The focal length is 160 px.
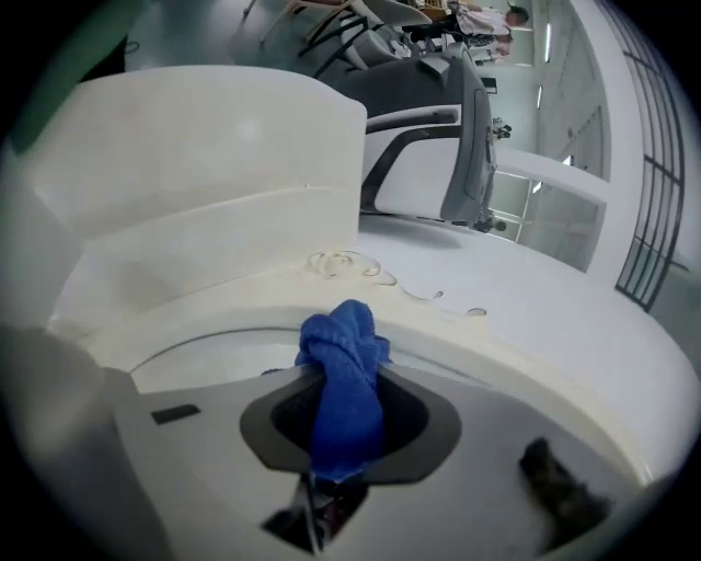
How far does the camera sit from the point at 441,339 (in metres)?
0.14

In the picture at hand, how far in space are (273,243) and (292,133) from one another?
0.803 feet

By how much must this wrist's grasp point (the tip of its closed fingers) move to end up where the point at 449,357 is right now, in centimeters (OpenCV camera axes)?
(10.1, 2.1, 3.2)

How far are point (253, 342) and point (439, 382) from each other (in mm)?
198

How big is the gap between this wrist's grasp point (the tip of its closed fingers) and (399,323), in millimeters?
74

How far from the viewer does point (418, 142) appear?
1.361ft

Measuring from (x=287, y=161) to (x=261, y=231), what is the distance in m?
0.17

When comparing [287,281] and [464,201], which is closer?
[287,281]

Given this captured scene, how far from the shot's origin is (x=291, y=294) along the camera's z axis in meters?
0.19

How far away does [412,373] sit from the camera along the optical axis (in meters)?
0.08

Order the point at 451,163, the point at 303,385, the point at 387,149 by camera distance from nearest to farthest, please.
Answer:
the point at 303,385 < the point at 451,163 < the point at 387,149

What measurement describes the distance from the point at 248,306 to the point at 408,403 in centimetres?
17.9

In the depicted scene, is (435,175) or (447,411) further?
(435,175)

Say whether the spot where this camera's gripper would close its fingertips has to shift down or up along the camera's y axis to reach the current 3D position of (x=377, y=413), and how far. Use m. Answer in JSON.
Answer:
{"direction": "down", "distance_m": 0.021}

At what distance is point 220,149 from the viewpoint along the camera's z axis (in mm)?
194

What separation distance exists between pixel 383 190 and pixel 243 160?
1.631 feet

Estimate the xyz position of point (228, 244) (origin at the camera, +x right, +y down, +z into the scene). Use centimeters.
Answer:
(-19.9, -5.8, 22.6)

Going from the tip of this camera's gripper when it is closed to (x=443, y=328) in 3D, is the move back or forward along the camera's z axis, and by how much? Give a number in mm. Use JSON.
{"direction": "forward", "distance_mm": 45}

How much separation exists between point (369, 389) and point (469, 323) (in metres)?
0.14

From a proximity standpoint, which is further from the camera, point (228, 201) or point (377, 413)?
point (228, 201)

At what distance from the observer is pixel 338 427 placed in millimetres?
71

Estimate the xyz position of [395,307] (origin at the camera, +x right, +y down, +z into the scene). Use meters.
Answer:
(0.049, 0.029, 0.181)

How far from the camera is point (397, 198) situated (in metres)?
0.58

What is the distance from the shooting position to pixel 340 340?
0.09 metres

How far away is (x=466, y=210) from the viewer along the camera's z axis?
1.619 feet

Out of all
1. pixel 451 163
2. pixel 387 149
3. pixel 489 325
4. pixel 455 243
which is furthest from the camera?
pixel 455 243

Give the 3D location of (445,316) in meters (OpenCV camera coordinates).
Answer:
(0.104, 0.039, 0.170)
